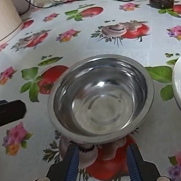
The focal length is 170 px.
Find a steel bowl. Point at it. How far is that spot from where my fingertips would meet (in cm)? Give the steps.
Where the fingertips would meet: pixel (102, 151), depth ≈ 12.9 cm
Steel bowl: pixel (101, 96), depth ≈ 23.9 cm
Ahead = object depth − fingertip depth = 23.9 − 12.9 = 11.0 cm
Right of the fingertips ≈ 0.0 cm
Down from the fingertips ≈ -4.8 cm
Distance = √(ahead² + right² + down²) = √(11.0² + 0.0² + (-4.8)²) = 12.0 cm
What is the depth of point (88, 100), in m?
0.241
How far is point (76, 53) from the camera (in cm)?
31.1
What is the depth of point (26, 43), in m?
0.395
